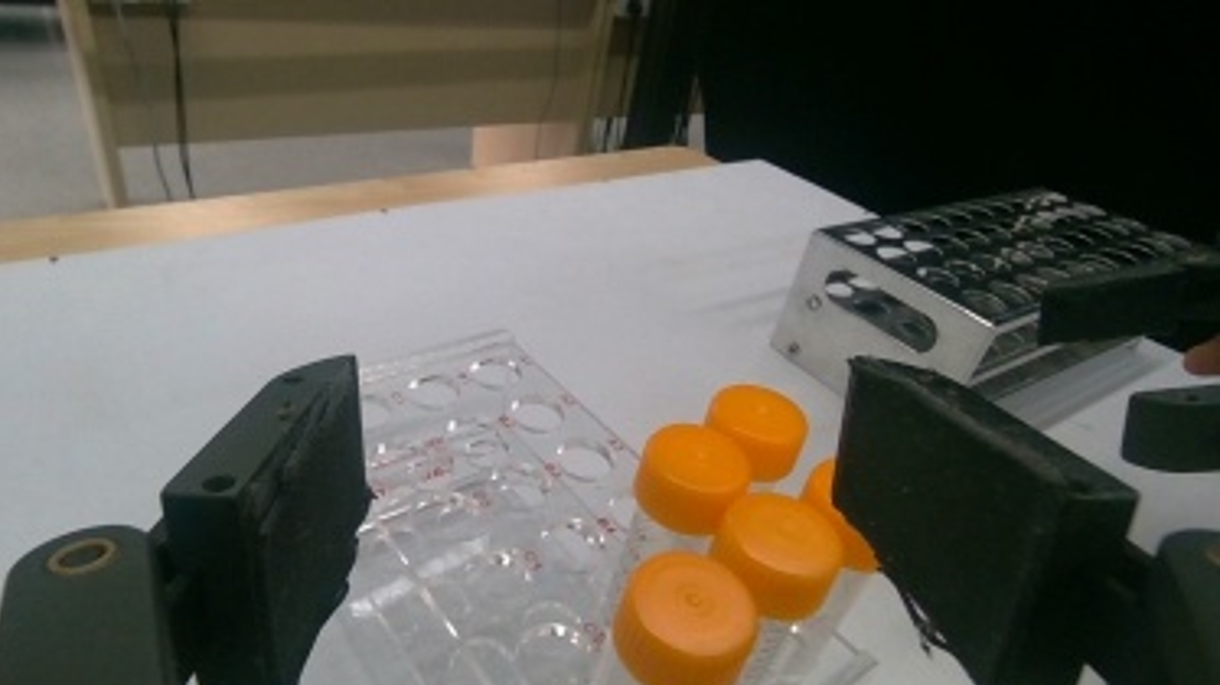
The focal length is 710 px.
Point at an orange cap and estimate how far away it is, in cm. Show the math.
Location: (683, 634)
Endpoints: (620, 601), (748, 652)
Size in the image = sqrt((748 - 620)^2 + (652 - 601)^2) = 138 px
Physical size: about 2.0 cm
Distance from the camera = focal length * physical size / size in the image = 710 * 2.0 / 138 = 10.3 cm
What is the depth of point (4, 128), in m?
2.274
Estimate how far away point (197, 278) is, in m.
0.393
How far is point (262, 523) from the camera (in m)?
0.068
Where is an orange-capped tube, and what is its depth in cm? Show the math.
Location: (761, 419)
Endpoints: (730, 387), (793, 466)
Size in the image = sqrt((793 - 730)^2 + (466 - 387)^2) = 101 px
Physical size: about 2.1 cm
Distance from the camera = focal length * physical size / size in the image = 710 * 2.1 / 101 = 14.8 cm
